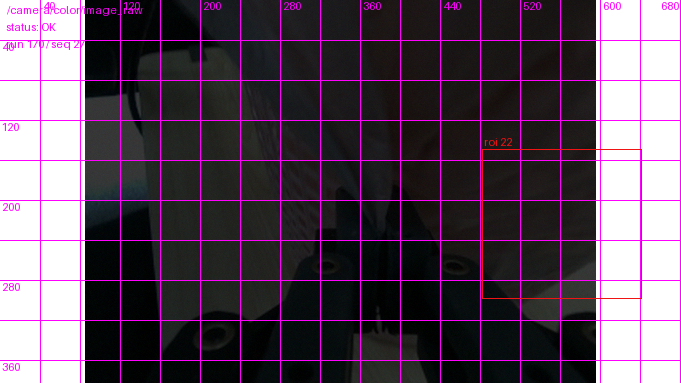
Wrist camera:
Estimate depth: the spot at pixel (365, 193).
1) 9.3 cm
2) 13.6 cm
1
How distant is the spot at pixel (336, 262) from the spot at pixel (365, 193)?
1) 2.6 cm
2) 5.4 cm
1
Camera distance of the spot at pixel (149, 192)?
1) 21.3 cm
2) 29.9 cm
2
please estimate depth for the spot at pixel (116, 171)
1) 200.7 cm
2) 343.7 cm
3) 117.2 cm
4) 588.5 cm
3
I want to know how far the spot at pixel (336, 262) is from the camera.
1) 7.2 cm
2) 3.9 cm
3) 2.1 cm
1
